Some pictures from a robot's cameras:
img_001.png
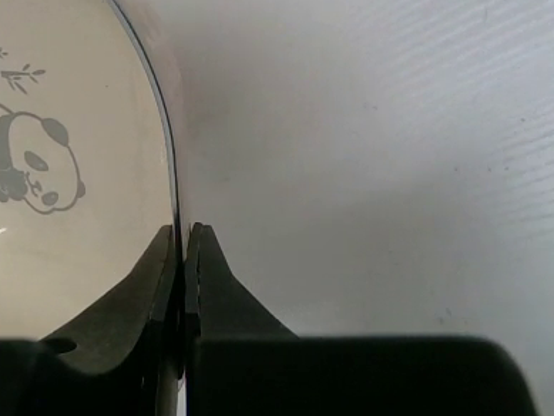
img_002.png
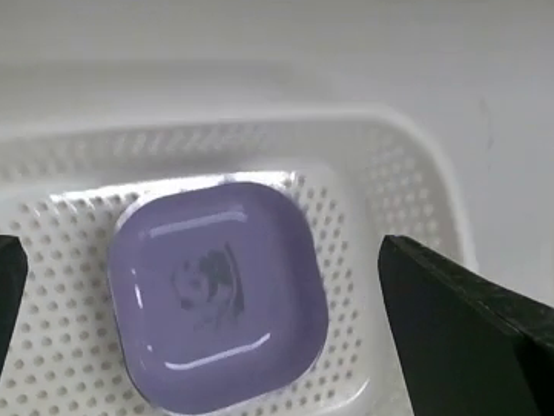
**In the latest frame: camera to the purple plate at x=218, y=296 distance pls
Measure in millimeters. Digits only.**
415

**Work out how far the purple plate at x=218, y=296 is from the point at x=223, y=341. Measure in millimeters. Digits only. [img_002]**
31

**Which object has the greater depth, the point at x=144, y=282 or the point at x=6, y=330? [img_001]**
point at x=6, y=330

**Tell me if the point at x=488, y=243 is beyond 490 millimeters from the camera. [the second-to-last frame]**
No.

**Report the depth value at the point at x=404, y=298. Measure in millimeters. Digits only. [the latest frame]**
137

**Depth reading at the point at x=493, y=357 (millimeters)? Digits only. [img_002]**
94

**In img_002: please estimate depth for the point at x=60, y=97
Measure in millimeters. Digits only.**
388

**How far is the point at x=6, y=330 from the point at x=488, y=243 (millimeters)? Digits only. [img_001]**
176

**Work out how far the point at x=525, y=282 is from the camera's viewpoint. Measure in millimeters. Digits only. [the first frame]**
226

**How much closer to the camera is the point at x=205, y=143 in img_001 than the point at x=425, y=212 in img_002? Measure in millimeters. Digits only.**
199

